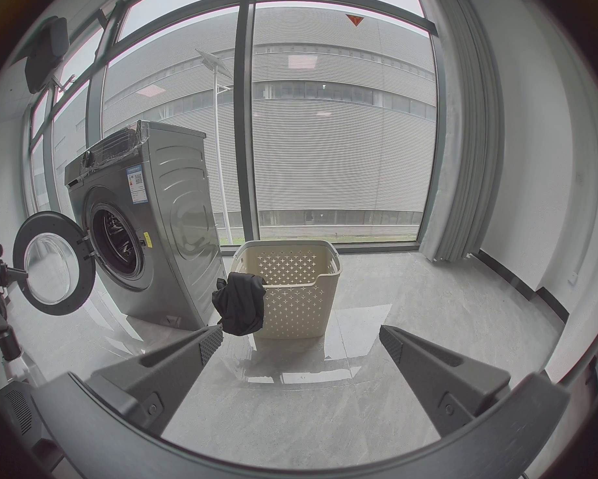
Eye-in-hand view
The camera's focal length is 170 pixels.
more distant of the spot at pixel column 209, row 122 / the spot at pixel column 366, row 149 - The spot at pixel column 366, row 149
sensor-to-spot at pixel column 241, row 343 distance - 62 cm
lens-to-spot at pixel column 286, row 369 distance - 52 cm
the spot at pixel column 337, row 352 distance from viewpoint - 58 cm
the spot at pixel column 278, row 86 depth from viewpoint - 84 cm
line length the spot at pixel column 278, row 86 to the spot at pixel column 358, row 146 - 66 cm
